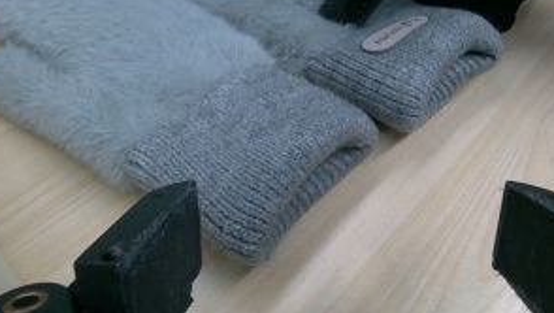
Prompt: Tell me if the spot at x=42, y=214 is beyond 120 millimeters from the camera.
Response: yes

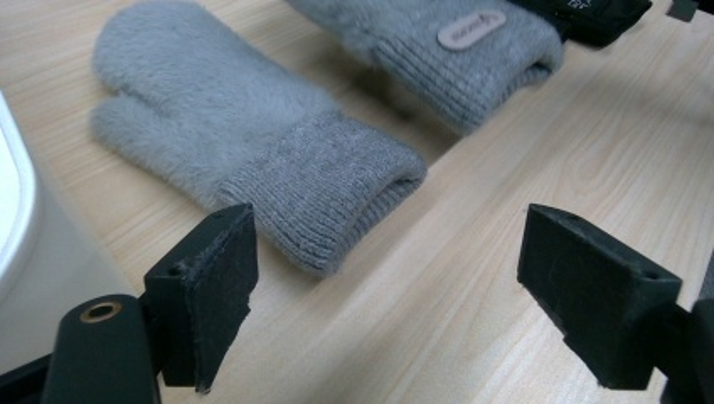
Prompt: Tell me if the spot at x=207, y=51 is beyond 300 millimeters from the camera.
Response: no

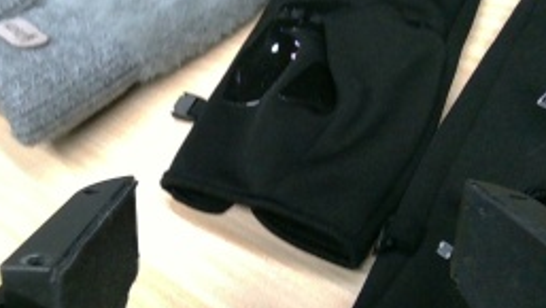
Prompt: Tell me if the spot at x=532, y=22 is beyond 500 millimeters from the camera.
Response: no

